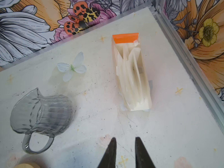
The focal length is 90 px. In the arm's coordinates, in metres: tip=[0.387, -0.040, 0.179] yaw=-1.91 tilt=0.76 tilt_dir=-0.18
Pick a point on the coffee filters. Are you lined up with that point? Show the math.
Coffee filters: pixel (130, 81)
Spot straight below the gripper: (134, 127)
Error right in the image ~ 0.002 m
Error up in the image ~ 0.085 m
Image right, in the arm's axes = (cos(yaw), sin(yaw)) = (cos(-1.91), sin(-1.91)) = (-0.333, -0.943)
Image up, in the arm's axes = (-sin(yaw), cos(yaw)) = (0.943, -0.333)
Move = error right * image right + error up * image up = 0.002 * (-0.333, -0.943) + 0.085 * (0.943, -0.333) = (0.079, -0.030) m
Target = tip + move = (0.387, -0.040) + (0.079, -0.030) = (0.466, -0.070) m
Length of the move = sqrt(0.079**2 + (-0.030)**2) = 0.085 m
Lined up (within 0.02 m)? 0.085 >= 0.02, so no
